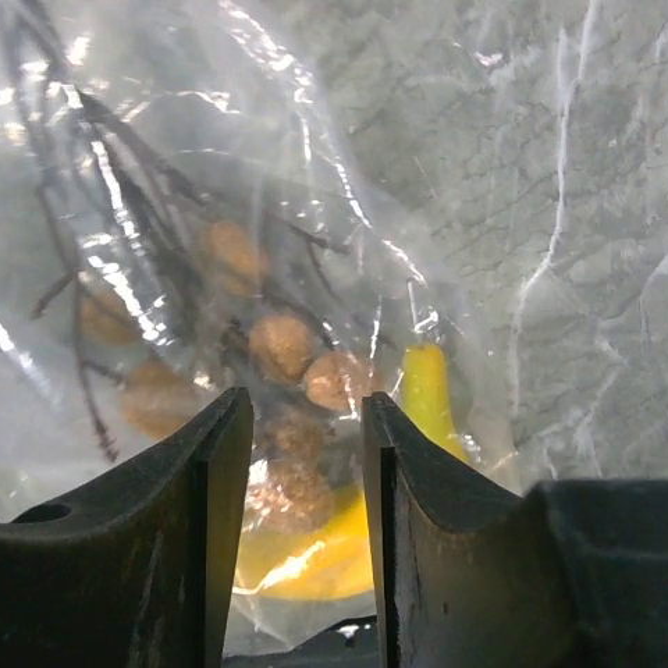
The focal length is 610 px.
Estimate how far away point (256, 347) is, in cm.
19.7
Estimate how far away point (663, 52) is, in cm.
14.1
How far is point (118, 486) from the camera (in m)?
0.09
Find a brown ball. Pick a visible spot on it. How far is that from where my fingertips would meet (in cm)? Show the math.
Where the fingertips would meet: pixel (304, 407), depth ≈ 14.9 cm
Brown ball: pixel (340, 376), depth ≈ 19.5 cm
Forward = object depth - fingertip depth = 19.5 - 14.9 = 4.6 cm
Right of the fingertips ≈ 1.0 cm
Down from the fingertips ≈ -0.4 cm
Distance = sqrt(forward^2 + right^2 + down^2) = sqrt(4.6^2 + 1.0^2 + (-0.4)^2) = 4.7 cm
